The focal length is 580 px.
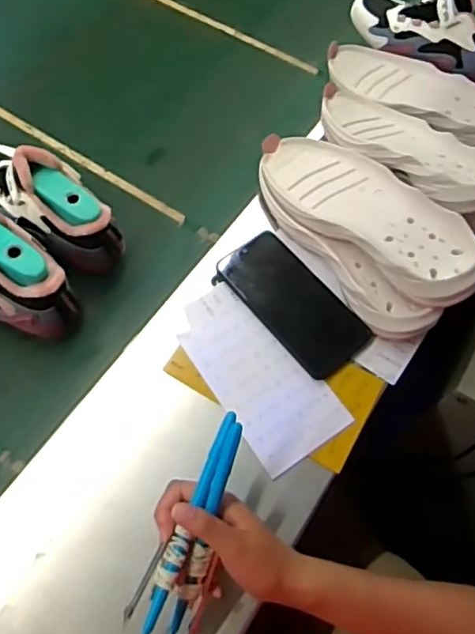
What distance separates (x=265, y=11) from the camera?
81.8cm

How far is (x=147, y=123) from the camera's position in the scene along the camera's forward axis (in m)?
0.73

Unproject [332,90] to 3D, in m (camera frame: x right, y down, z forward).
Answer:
(0.112, -0.267, 0.666)

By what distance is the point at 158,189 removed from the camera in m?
0.70

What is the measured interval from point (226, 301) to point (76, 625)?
12.18 inches

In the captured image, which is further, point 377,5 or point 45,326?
point 377,5

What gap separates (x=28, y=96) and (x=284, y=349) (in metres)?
0.50

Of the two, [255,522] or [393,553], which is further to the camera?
[393,553]

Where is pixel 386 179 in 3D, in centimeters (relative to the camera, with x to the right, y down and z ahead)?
(15.7, -14.5, 60.0)

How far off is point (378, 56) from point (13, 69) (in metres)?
0.50

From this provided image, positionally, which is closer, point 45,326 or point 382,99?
point 45,326

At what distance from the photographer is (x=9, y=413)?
58.3 cm

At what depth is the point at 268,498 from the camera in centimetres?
52.5

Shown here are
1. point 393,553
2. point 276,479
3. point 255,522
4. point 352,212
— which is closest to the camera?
point 255,522

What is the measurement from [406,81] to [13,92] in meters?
0.52

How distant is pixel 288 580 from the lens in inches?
17.54

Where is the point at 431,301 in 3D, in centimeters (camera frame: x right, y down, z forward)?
(18.4, -1.5, 54.8)

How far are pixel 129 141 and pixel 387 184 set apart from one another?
0.33 m

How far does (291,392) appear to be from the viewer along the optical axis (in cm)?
56.0

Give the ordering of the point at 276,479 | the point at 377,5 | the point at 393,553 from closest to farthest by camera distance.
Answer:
the point at 276,479, the point at 393,553, the point at 377,5

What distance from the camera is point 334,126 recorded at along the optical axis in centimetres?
64.1

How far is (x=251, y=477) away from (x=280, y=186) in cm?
30.3

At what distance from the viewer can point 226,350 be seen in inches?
22.53
